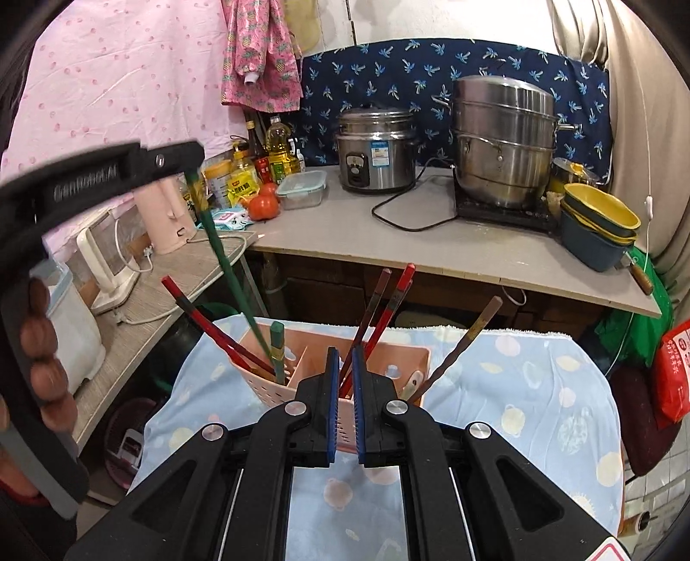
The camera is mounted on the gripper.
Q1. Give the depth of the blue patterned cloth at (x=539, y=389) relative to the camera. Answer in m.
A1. About 0.267 meters

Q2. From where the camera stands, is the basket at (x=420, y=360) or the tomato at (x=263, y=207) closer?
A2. The basket

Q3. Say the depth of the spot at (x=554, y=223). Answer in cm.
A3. About 50.9 centimeters

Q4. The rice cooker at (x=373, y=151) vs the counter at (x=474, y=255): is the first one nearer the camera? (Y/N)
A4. N

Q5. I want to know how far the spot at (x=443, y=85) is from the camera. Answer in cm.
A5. About 66.2 centimeters

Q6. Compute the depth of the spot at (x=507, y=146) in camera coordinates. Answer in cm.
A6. About 44.2 centimeters

